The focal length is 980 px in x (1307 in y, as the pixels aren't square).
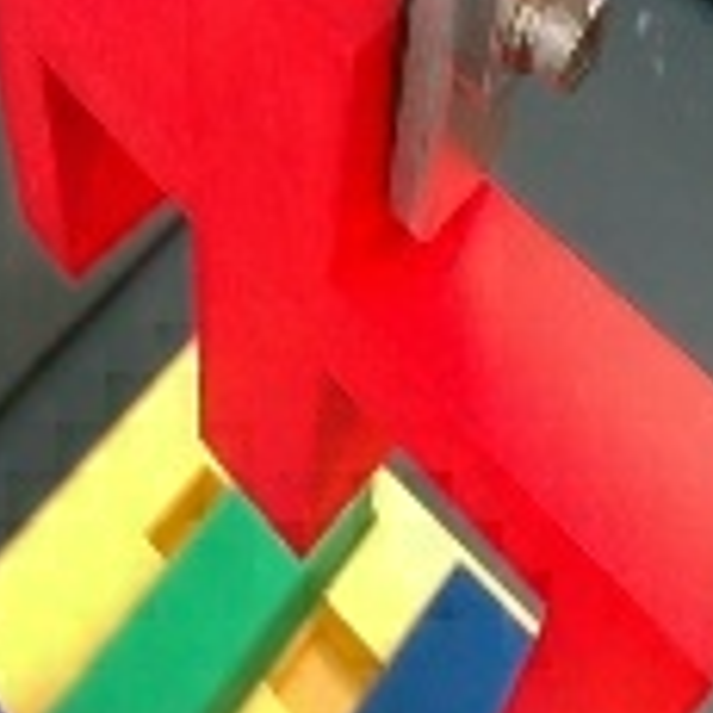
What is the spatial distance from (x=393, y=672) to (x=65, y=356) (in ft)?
0.741

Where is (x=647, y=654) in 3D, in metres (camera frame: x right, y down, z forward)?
(0.038, 0.029, 0.131)

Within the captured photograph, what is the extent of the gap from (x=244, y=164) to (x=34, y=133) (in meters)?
0.073

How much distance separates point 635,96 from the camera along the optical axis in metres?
0.569

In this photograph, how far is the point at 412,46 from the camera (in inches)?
4.83

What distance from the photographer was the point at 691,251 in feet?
1.706

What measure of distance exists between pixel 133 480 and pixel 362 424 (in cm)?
21.9

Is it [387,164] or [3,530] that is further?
[3,530]

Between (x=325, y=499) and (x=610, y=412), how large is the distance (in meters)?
0.065

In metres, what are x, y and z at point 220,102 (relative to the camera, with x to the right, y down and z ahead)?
(-0.020, -0.029, 0.143)

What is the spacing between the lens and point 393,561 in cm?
37.3

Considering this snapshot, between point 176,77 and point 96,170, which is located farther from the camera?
point 96,170

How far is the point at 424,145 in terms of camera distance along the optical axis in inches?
5.13

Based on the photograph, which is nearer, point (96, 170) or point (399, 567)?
point (96, 170)

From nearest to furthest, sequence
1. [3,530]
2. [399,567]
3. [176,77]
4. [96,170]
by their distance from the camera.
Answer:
[176,77]
[96,170]
[399,567]
[3,530]

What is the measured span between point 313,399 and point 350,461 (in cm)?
2.7

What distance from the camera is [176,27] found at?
6.48 inches

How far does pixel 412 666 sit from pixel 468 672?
0.060 feet

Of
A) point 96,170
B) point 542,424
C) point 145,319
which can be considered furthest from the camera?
point 145,319

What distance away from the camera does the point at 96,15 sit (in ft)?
0.539

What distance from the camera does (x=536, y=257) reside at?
0.495 feet

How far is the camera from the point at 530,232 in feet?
0.502

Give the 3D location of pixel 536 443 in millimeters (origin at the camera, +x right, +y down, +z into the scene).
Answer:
(24, 9, 137)
